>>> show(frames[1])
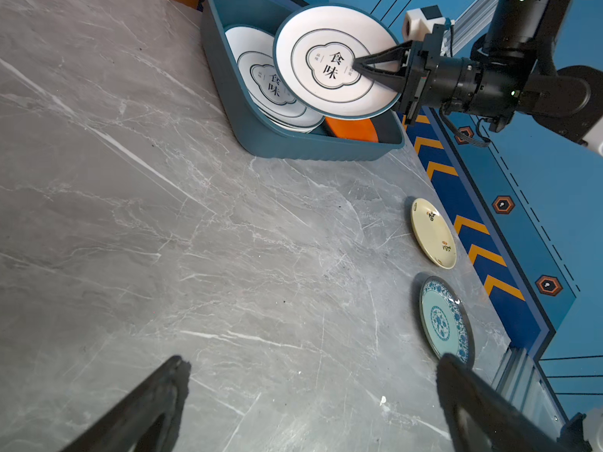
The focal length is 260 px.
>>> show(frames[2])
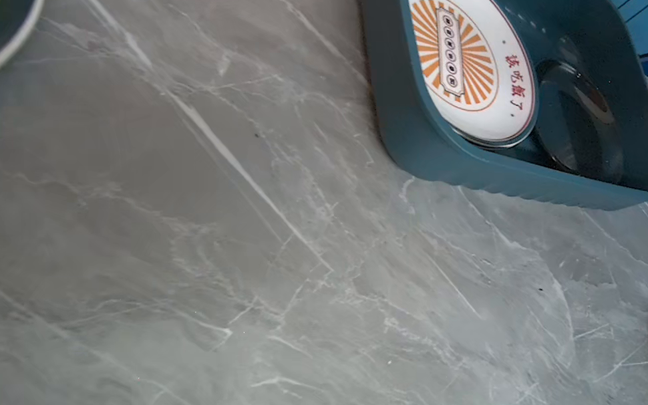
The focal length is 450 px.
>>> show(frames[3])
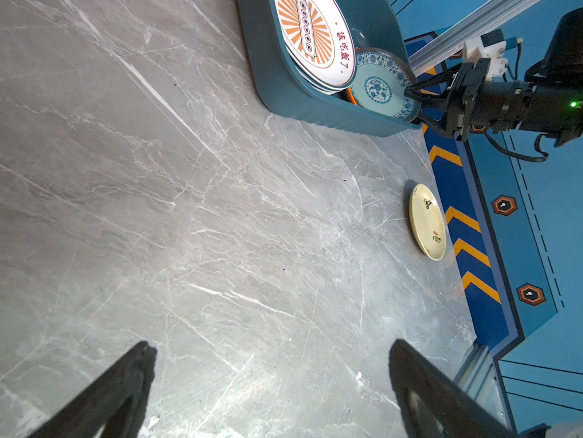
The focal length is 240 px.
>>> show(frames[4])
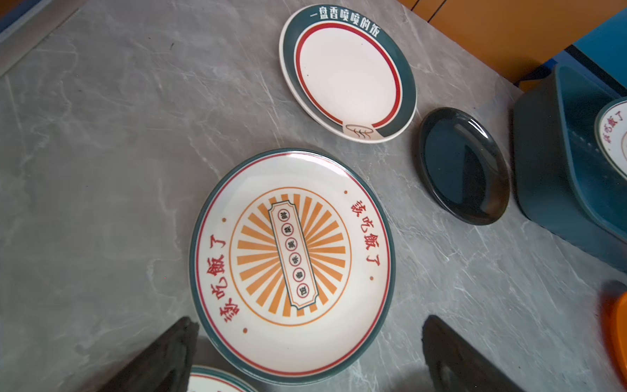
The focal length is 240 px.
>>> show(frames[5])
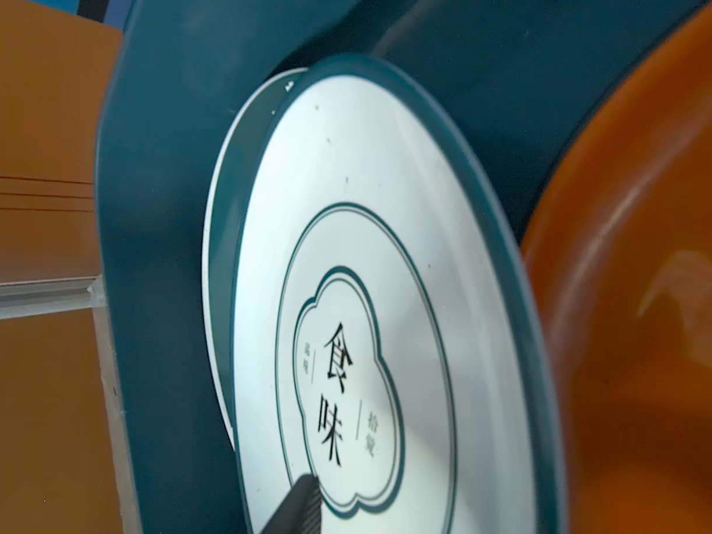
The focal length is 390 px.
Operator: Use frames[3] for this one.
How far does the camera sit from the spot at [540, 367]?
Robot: The camera is 612 mm from the spot at [540, 367].
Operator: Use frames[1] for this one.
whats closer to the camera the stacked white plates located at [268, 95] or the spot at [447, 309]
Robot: The stacked white plates located at [268, 95].
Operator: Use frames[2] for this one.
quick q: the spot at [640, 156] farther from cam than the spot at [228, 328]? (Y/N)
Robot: Y.
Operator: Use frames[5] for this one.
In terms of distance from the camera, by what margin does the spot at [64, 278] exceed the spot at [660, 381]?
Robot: Roughly 601 mm farther from the camera.
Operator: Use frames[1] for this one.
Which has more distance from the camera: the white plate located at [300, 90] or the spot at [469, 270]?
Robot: Looks like the spot at [469, 270].
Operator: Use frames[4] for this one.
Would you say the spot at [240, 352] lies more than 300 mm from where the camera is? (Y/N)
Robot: N.
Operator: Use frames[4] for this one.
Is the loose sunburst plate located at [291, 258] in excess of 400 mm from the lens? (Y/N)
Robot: N.
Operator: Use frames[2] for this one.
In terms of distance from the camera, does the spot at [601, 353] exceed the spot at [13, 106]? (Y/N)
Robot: Y.
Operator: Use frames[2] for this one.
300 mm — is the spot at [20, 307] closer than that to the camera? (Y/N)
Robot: Y.
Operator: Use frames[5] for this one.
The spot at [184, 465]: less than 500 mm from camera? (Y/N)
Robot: Y.
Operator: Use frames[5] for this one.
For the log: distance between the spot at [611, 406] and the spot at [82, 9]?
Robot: approx 265 mm
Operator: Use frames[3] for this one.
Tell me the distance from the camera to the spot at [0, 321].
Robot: Depth: 130 mm.
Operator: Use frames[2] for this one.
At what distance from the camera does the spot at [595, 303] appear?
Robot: It's 392 mm away.
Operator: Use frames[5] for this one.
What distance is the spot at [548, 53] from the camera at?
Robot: I'd say 103 mm.
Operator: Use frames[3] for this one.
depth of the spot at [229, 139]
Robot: Its depth is about 260 mm.
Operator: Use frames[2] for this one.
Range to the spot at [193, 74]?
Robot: 290 mm, roughly.
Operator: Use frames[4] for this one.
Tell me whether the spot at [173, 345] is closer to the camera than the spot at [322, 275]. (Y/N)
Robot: Y.
